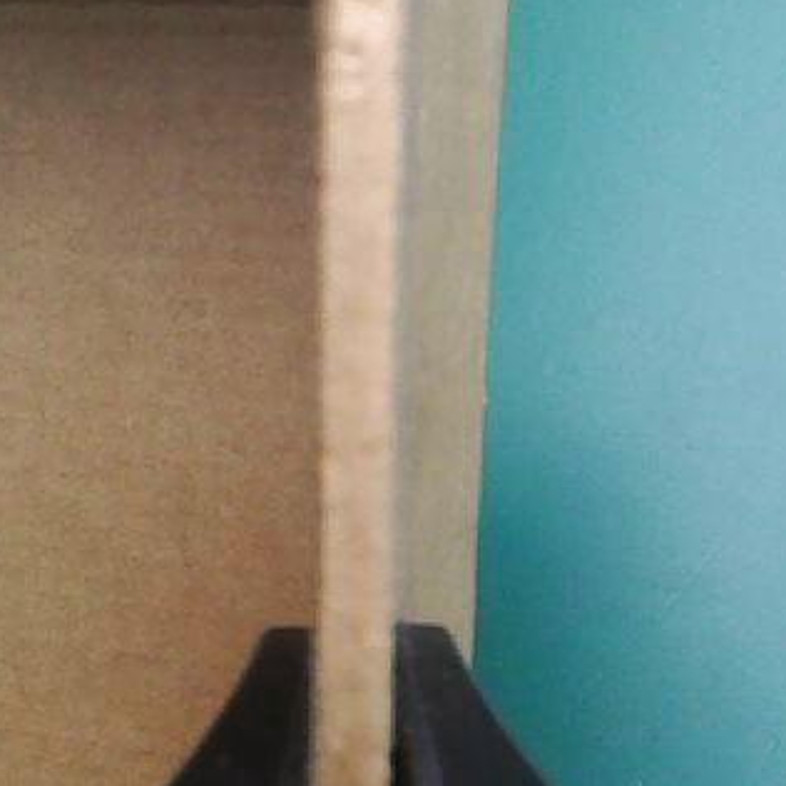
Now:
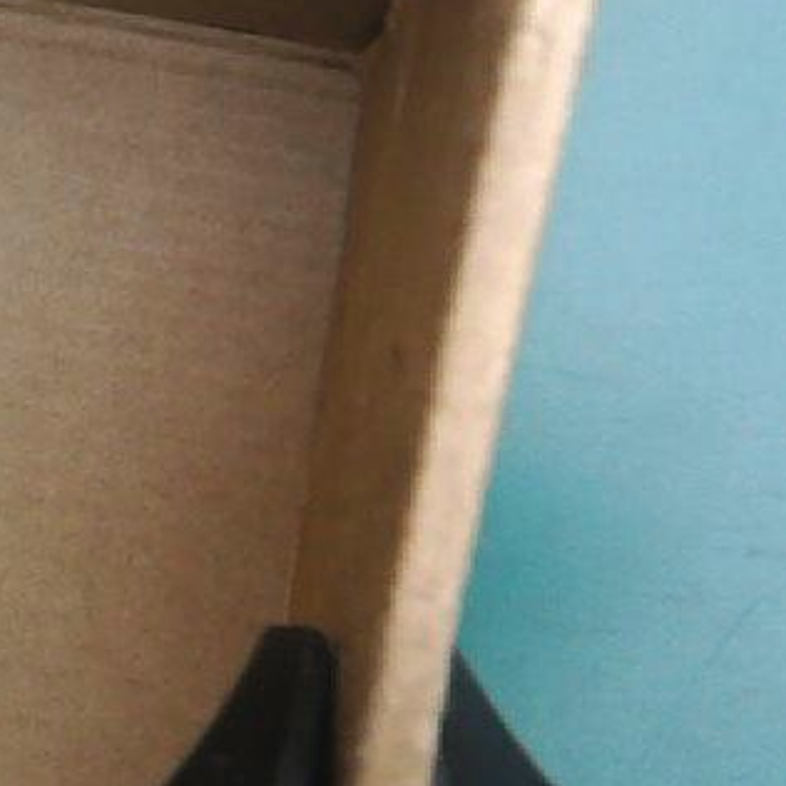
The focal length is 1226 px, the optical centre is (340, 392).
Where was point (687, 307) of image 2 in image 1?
[611, 450]
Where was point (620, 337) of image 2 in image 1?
[576, 462]
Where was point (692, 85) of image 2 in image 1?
[622, 344]
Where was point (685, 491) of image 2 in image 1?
[603, 544]
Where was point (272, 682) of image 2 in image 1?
on the gripper
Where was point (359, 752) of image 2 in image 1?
moved
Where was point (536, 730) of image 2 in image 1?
[512, 662]
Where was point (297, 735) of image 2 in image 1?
on the gripper
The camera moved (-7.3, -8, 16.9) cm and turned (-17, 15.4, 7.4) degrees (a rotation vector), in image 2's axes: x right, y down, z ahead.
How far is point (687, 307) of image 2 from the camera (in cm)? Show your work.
Match in image 1: (611, 450)
Lens distortion: small
Corrected for the turn = (611, 450) rotated by (17, -15.4, -7.4) degrees = (260, 67)
Shift in x = 260 − 687 = -427 px
Pixels from centre = 260 − 340 = -80 px
Depth = (focal length × move right − pixels from centre × move ahead) / shift = (1226 × (-7.3) − (-80) × 16.9) / (-427) = (-8949.8 − (-1352)) / (-427) = -7597.8 / (-427) = 17.8 cm
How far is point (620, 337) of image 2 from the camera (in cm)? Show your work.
Match in image 1: (576, 462)
Lens distortion: small
Corrected for the turn = (576, 462) rotated by (17, -15.4, -7.4) degrees = (227, 83)
Shift in x = 227 − 620 = -393 px
Pixels from centre = 227 − 340 = -113 px
Depth = (focal length × move right − pixels from centre × move ahead) / shift = (1226 × (-7.3) − (-113) × 16.9) / (-393) = (-8949.8 − (-1909.7)) / (-393) = -7040.1 / (-393) = 17.9 cm
